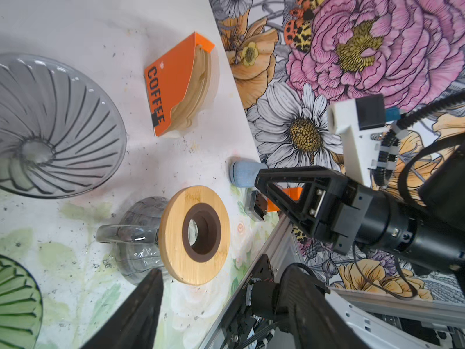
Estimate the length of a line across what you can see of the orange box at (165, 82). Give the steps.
Actual size ≈ 12.9 cm
Endpoints: (150, 110), (193, 33)
Apparent size = √((193 - 150)² + (110 - 33)²) = 88 px
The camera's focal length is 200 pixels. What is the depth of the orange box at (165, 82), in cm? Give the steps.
Depth = focal length × actual size / apparent size = 200 × 12.9 / 88 = 29.3 cm
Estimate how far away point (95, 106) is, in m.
0.199
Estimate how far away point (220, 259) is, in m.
0.235
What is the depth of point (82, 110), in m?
0.200
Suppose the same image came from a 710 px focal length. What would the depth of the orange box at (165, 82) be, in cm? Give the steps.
Depth = focal length × actual size / apparent size = 710 × 12.9 / 88 = 104.1 cm
